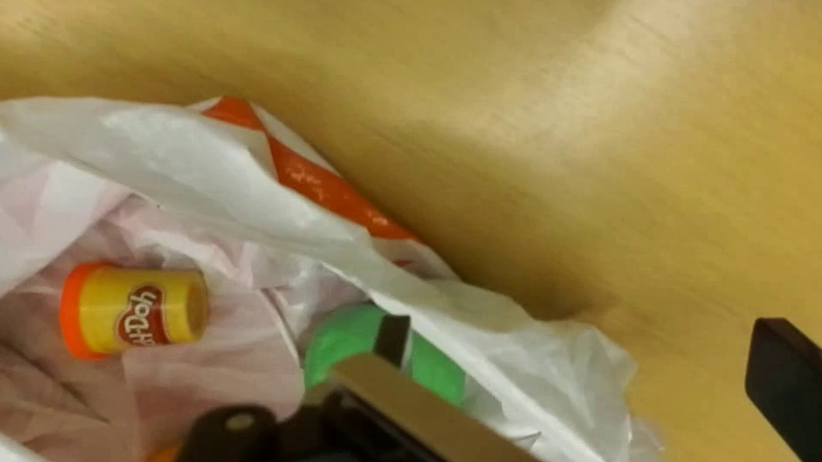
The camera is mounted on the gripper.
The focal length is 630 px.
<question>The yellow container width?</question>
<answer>Approximately 1.6 inches.</answer>
